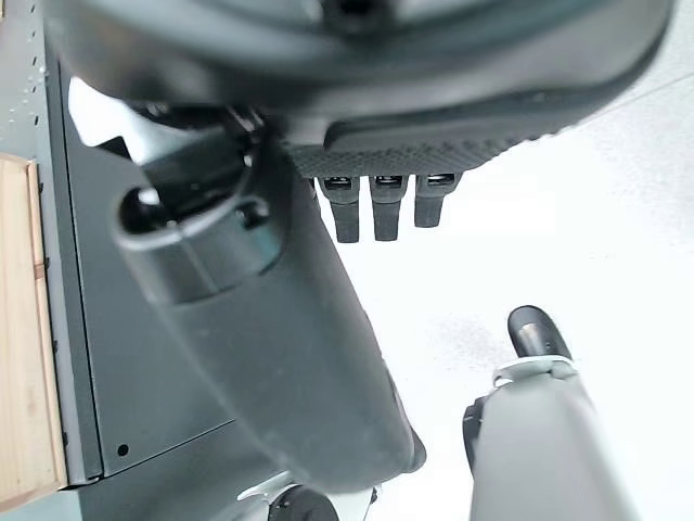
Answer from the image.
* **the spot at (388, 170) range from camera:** 3.3 inches
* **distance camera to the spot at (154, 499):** 13.9 inches
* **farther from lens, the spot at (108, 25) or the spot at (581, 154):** The spot at (581, 154)
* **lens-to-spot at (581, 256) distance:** 19.0 inches
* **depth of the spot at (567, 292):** 19.2 inches
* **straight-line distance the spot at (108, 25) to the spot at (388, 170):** 2.3 inches
